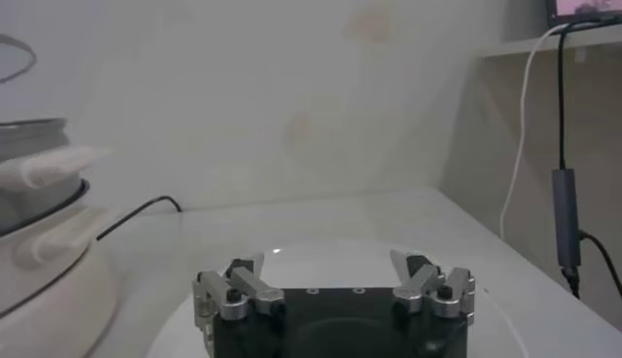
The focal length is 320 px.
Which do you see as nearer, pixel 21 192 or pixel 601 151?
pixel 21 192

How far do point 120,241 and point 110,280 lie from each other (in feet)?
0.67

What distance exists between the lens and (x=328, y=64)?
0.56 m

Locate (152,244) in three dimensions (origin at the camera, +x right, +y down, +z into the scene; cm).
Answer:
(-26.0, 9.9, 51.2)

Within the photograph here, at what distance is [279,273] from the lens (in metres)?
0.39

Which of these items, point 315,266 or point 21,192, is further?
point 315,266

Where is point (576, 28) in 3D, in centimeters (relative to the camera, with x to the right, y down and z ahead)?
(32.1, -18.8, 39.1)

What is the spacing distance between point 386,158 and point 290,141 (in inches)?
7.39

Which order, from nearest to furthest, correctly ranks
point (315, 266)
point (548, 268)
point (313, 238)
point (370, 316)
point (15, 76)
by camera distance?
point (370, 316)
point (315, 266)
point (313, 238)
point (15, 76)
point (548, 268)

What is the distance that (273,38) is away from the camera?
541 millimetres

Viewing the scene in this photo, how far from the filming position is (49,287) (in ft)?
0.87

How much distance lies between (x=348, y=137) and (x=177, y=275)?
14.48 inches

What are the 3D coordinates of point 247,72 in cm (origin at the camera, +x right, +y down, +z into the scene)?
(-11.6, -19.0, 55.6)

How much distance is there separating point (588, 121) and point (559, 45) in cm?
31.9

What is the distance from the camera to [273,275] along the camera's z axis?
388 mm

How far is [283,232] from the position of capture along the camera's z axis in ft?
1.69

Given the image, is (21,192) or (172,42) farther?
(172,42)

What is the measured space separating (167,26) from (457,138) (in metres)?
0.55

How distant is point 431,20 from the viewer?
1.807ft

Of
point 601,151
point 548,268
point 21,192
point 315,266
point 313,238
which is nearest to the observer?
point 21,192

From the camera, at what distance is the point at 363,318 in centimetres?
14.0

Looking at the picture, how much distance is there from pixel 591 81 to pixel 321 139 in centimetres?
51.0

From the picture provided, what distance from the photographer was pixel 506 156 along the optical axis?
0.64 meters
